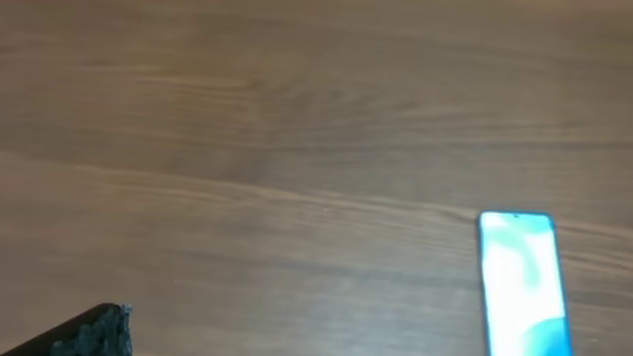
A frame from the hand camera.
Distance of the spot at pixel (310, 159) from camera < 300 millimetres? (yes/no)
Answer: no
For my depth test, please say which of the spot at pixel (584, 322) and the spot at pixel (507, 126) is the farther object. Tell me briefly.
Answer: The spot at pixel (507, 126) is farther.
how far apart the spot at pixel (552, 103) and the spot at pixel (397, 16)
Use mm. Tell me briefly.
Answer: It comes to 210 millimetres.
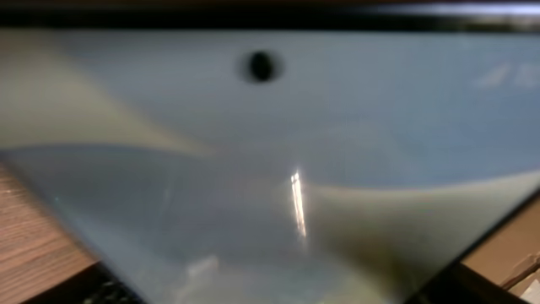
Distance of the spot at pixel (52, 94) from camera < 48 millimetres? (yes/no)
Answer: no
For my depth test, please say which of the spot at pixel (85, 89) and the spot at pixel (17, 199) is the farther object. Tell me briefly.
Answer: The spot at pixel (17, 199) is farther.
how far apart the spot at pixel (82, 246) and the spot at pixel (85, 89)
Use mm. Tell me briefly.
Answer: It comes to 174 millimetres.
